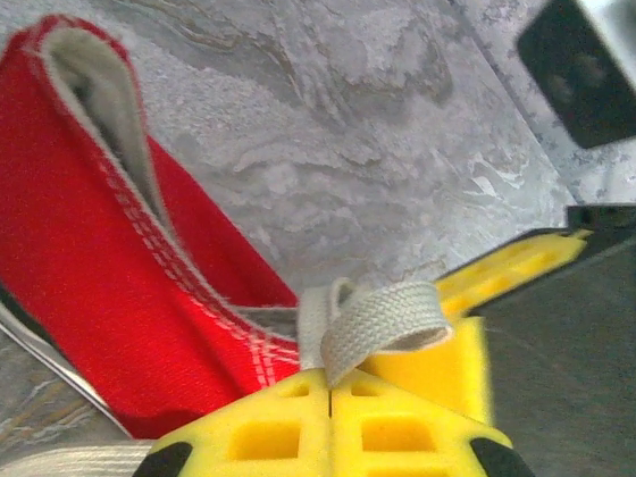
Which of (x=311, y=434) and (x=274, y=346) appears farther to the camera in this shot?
(x=274, y=346)

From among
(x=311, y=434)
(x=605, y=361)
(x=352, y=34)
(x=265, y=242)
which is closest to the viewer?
(x=311, y=434)

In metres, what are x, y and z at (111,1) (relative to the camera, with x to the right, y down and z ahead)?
(-0.092, -0.106, 0.195)

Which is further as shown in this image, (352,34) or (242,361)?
(352,34)

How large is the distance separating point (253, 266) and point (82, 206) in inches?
2.33

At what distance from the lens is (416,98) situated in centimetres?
36.8

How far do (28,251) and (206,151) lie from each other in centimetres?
10.9

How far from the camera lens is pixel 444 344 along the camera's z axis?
0.312 feet

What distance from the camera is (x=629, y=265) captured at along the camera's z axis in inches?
3.54

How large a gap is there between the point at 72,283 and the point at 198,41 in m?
0.165

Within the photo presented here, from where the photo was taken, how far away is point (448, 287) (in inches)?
4.84

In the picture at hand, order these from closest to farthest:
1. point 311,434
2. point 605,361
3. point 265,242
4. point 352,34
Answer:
1. point 311,434
2. point 605,361
3. point 265,242
4. point 352,34

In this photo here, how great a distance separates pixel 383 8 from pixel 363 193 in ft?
0.755

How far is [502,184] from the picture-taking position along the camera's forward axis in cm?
41.7

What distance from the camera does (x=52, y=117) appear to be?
0.088 metres

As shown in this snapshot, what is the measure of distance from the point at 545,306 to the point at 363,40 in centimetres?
30.6

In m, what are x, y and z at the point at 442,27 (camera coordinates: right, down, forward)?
(0.140, -0.237, 0.491)

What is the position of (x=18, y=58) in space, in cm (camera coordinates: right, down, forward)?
(-6.0, -3.6, 8.7)

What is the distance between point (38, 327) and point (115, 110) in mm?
53

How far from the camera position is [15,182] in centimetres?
9.6

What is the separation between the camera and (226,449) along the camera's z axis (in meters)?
0.065

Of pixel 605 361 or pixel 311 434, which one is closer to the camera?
pixel 311 434

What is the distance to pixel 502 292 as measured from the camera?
9.9 cm
